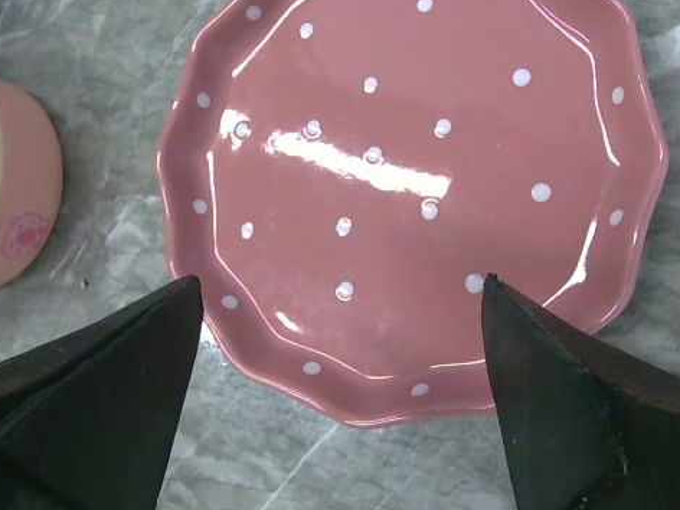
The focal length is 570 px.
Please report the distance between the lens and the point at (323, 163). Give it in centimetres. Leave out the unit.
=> 23.3
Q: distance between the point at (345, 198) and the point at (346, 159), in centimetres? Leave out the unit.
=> 1.6
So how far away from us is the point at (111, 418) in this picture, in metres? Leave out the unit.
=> 0.101
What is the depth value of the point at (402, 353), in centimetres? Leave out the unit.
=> 21.8
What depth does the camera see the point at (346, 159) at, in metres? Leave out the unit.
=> 0.229
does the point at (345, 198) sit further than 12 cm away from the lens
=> yep
